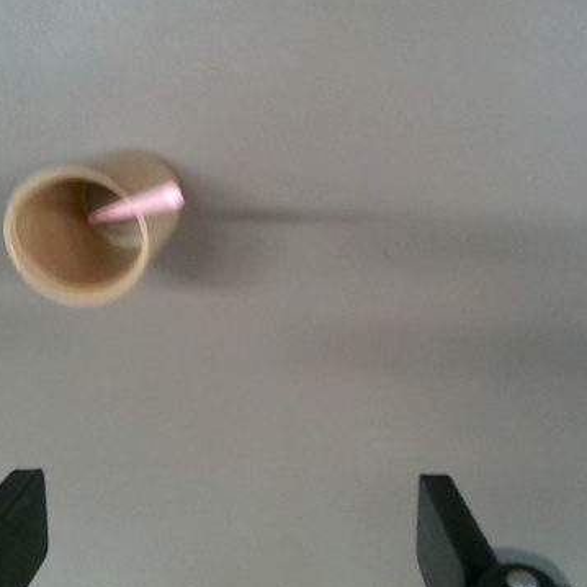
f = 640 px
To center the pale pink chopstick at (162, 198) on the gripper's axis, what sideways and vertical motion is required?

Left: 2.6 in and up: 2.7 in.

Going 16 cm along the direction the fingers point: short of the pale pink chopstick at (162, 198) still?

Yes.

